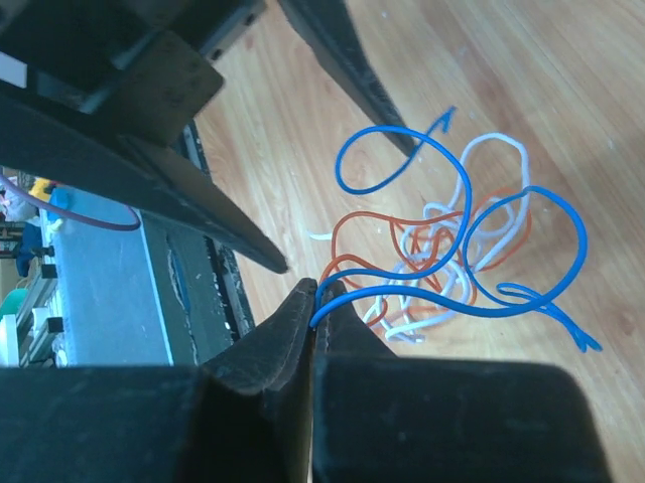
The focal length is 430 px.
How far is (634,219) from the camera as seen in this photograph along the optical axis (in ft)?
0.615

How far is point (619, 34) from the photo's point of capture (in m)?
0.192

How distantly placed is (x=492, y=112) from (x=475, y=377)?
234 mm

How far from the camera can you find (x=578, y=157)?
20.4cm

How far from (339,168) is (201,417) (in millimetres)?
288

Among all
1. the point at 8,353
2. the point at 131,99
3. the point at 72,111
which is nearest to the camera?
the point at 72,111

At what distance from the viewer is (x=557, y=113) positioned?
0.211 metres

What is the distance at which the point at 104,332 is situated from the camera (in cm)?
64.7

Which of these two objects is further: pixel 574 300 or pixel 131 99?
pixel 574 300

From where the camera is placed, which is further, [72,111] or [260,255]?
[260,255]

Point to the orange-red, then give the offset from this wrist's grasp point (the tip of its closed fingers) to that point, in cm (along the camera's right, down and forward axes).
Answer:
(355, 215), offset (2.6, -3.5, 15.7)

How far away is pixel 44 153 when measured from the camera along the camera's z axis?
124 millimetres

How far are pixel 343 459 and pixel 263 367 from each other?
0.155 ft

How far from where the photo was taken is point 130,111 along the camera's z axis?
0.161 m

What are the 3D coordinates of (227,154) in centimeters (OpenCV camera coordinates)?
(-9.4, -8.6, 42.9)

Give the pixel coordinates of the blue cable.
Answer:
(528, 190)

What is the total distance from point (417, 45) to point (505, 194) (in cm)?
11.4

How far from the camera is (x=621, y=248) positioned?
191mm

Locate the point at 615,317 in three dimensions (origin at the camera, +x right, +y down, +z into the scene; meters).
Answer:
(0.133, 0.035, 0.192)
